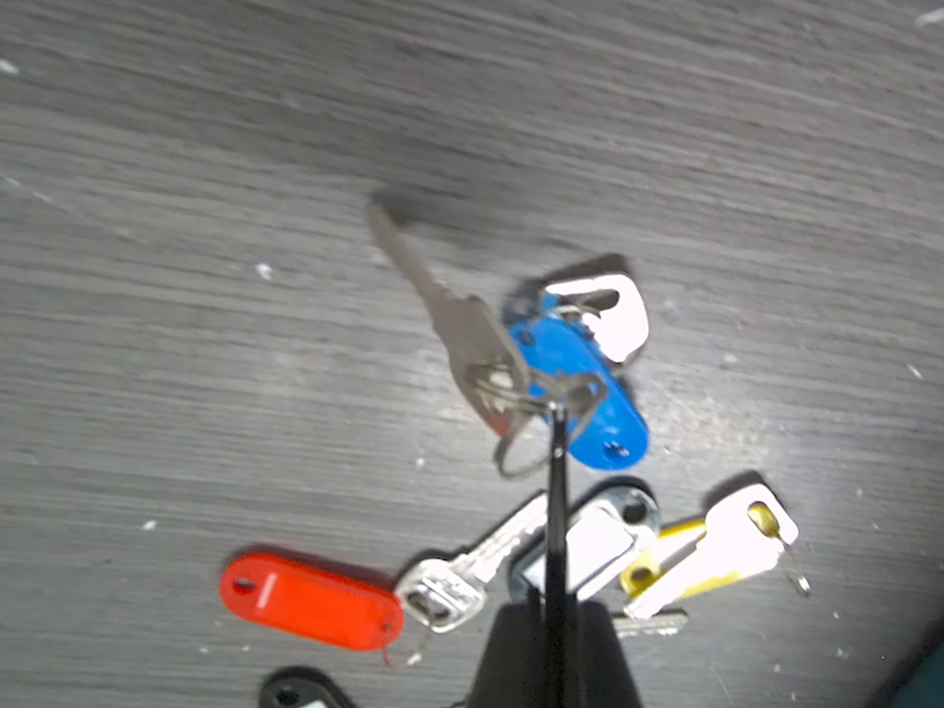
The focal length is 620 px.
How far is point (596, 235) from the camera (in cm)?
13.9
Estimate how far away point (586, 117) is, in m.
0.129
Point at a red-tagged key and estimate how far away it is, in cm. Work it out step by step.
Location: (311, 602)
Endpoints: (223, 576), (401, 628)
Size in pixels = √((401 − 223)² + (628 − 576)²) = 185 px
Physical size ≈ 4.9 cm
Distance = focal length × physical size / size in pixels = 620 × 4.9 / 185 = 16.4 cm
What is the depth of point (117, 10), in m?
0.112
